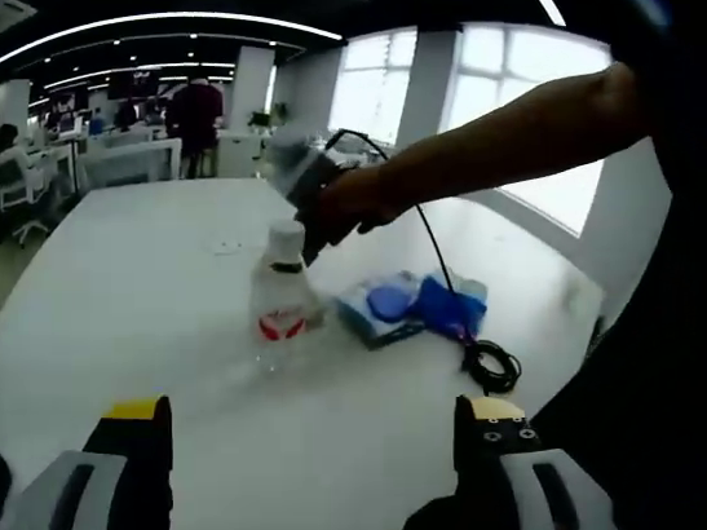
**Question:** Ignore everything else; how wide is the bottle located at (x=282, y=303)? Give it in cm.
**Answer:** 6.1

**Question:** How far from the camera would you say the bottle located at (x=282, y=303) is? Give it in cm.
**Answer:** 25.3

